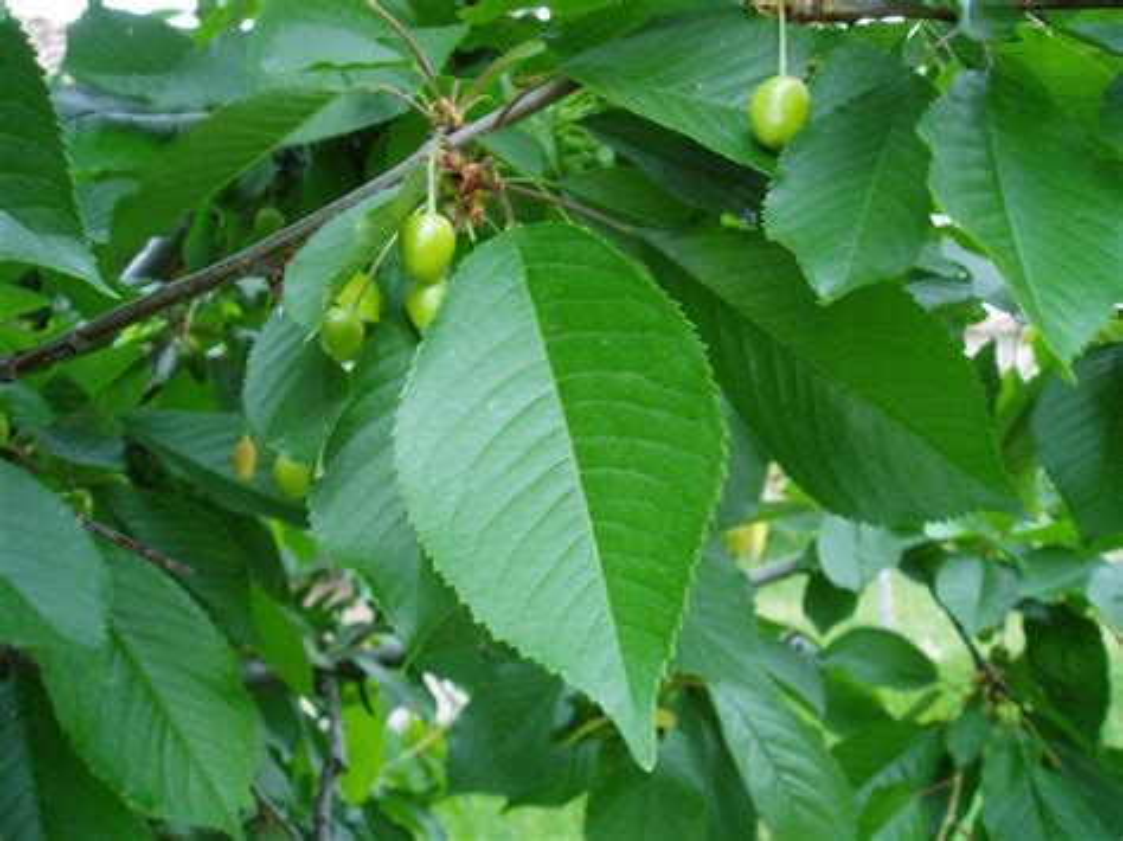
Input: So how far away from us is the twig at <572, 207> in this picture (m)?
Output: 0.439 m
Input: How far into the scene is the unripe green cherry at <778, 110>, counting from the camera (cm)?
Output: 39.6 cm
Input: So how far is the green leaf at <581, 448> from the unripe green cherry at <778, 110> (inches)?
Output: 3.2 in
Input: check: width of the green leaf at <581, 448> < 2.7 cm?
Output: Nope
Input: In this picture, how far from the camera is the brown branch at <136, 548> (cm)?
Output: 51.7 cm
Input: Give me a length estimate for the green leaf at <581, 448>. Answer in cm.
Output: 9.4 cm
